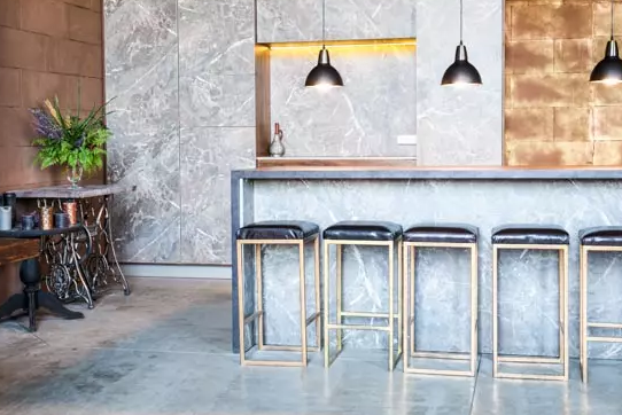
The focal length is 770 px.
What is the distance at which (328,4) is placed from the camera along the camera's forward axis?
6.41 meters

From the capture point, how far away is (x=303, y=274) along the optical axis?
3.96 metres

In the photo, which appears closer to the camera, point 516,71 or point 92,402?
point 92,402

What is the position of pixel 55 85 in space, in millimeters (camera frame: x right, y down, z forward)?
(-2032, -975, 6183)

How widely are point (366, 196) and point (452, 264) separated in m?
0.61

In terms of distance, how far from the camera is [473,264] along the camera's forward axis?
3.74 m

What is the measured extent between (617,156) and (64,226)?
4445mm

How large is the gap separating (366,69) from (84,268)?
2.91 metres

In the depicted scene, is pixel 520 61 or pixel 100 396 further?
pixel 520 61

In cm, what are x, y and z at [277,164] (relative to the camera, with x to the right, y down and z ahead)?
(-30, -39, 688)

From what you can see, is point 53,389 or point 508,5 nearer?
point 53,389

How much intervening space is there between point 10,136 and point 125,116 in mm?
1395

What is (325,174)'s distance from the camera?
4.14 metres

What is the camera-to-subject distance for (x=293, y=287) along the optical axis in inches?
175

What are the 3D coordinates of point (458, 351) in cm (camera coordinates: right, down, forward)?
(80, 78, 419)

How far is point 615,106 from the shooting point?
6.40 meters

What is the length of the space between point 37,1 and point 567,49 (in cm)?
431

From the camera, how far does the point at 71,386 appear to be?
3.78 metres

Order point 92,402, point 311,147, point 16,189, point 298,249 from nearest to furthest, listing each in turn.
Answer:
point 92,402, point 298,249, point 16,189, point 311,147

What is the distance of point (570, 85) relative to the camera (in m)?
6.46

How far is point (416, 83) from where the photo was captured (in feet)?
21.4

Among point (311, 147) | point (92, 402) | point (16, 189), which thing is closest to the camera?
point (92, 402)

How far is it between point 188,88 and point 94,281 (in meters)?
1.83
